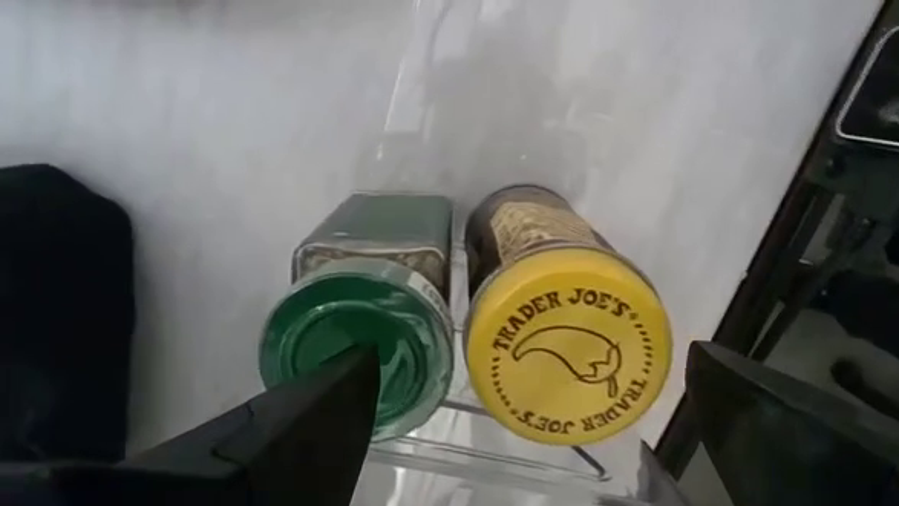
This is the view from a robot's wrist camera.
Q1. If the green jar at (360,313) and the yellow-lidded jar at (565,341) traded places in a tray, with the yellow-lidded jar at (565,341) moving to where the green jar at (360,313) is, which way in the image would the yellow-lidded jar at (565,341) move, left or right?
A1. left

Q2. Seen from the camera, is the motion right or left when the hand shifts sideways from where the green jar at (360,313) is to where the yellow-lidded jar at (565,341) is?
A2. right

